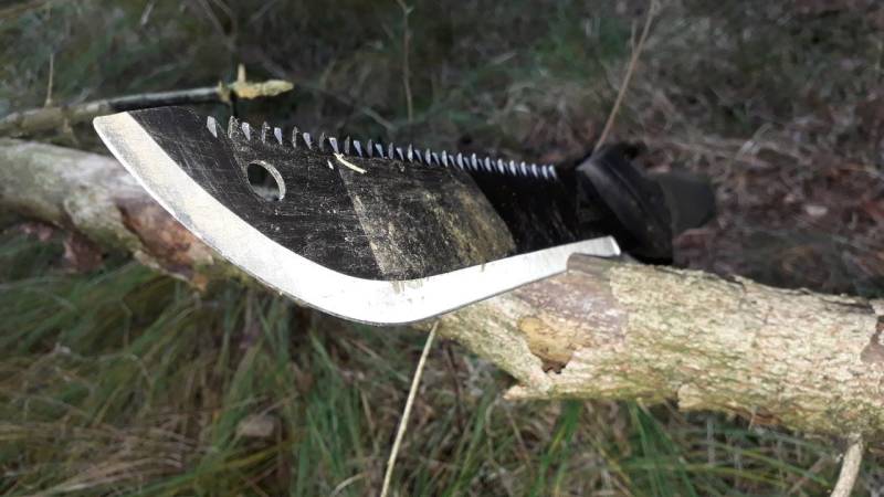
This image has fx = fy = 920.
From the viewpoint of this photo, the blade cutting edge at x=311, y=272 is 34.4 cm away.
The black rubber handle at x=641, y=202 sits deeper in the scene than the machete at x=377, y=213, by 16.1 cm.
The segment joining the machete at x=377, y=213 and the serrated spine at x=385, y=152 has a length of 3.1 cm.
The z-distance from the camera to the serrated spine at x=385, y=152 is 38.2 cm.
